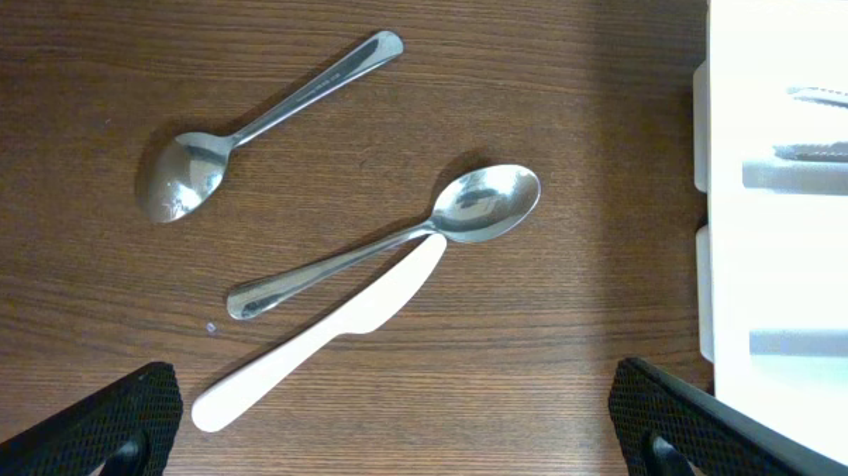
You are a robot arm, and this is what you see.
Operator: How far off is the white knife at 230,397 from the fingertips in each gripper direction?
A) left by 0.09 m, up by 0.13 m, forward by 0.12 m
B) left by 0.09 m, down by 0.13 m, forward by 0.12 m
C) right by 0.09 m, up by 0.13 m, forward by 0.12 m
D) right by 0.09 m, down by 0.13 m, forward by 0.12 m
Robot: B)
Operator: how far forward along the tool axis is the metal handle at 379,48 relative to the finger tips
A) 0.24 m
B) 0.50 m
Robot: A)
Operator: How far must the arm move sideways so the gripper is aligned with the metal handle at 379,48? Measure in metres.
Robot: Left by 0.01 m.
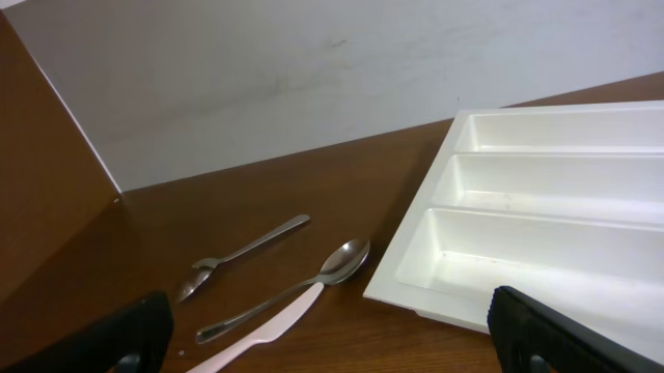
Operator: How far off is the pale plastic knife from the fingertips in each gripper direction?
A) left by 0.06 m, up by 0.18 m, forward by 0.14 m
B) right by 0.06 m, down by 0.18 m, forward by 0.14 m
C) right by 0.06 m, up by 0.18 m, forward by 0.14 m
D) left by 0.06 m, down by 0.18 m, forward by 0.14 m
Robot: D)
Operator: how far forward along the tool axis is the stainless-steel spoon at 347,258 relative to the finger tips
A) 0.05 m
B) 0.03 m
C) 0.10 m
D) 0.21 m
Robot: D)
